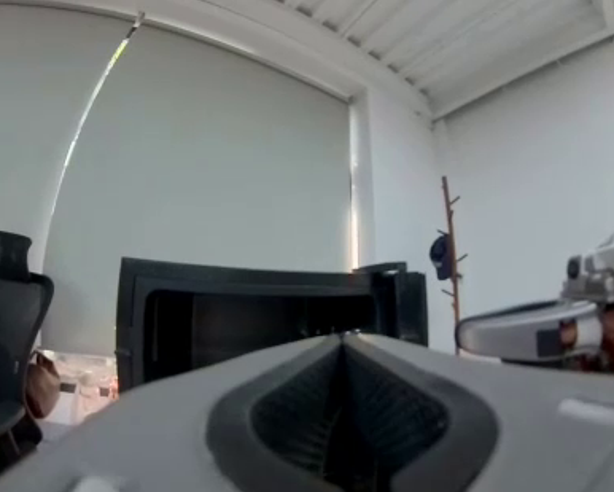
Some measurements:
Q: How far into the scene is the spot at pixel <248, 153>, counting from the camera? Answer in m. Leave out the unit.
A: 1.363
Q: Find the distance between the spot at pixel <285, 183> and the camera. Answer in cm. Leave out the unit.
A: 146.5
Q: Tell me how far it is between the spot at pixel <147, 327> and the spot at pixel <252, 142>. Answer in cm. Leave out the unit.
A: 133.7
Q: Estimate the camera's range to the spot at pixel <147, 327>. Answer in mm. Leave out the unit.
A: 270
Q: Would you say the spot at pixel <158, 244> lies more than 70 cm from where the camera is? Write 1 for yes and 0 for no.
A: 1
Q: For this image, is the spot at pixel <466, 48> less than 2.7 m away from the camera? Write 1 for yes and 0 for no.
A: 1
